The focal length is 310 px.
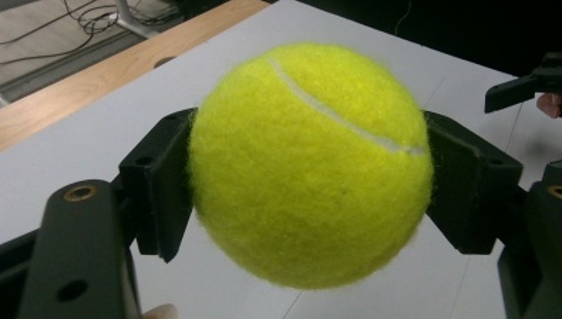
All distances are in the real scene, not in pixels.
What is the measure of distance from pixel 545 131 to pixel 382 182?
0.39 meters

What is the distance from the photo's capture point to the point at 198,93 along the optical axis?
0.36 meters

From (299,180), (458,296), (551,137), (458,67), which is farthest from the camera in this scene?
(458,67)

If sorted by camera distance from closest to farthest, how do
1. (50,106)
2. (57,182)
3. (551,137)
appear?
1. (57,182)
2. (551,137)
3. (50,106)

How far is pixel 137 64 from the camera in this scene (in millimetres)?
433

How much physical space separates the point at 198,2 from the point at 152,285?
6.108 feet

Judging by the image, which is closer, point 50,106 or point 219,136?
point 219,136

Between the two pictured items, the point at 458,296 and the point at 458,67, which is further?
the point at 458,67

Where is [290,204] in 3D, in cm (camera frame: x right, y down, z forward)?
(0.2, 1.0, 7.2)

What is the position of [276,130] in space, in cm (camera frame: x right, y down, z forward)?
(-0.1, -0.7, 7.2)

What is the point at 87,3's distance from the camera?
1981 mm

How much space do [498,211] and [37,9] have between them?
259.6 cm

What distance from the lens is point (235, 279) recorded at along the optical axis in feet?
0.73

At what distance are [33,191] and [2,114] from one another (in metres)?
0.17

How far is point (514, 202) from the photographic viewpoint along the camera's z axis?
0.254 feet

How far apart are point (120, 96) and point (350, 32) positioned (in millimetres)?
341

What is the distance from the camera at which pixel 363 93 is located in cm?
7.4

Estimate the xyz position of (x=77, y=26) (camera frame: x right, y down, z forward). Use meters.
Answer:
(-1.195, -0.782, 1.798)

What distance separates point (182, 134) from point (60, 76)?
69.93 inches

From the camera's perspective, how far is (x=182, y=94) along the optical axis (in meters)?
0.36

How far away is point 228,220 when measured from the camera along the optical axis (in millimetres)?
81

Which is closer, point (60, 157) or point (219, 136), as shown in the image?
point (219, 136)

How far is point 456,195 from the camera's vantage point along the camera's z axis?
0.09 m
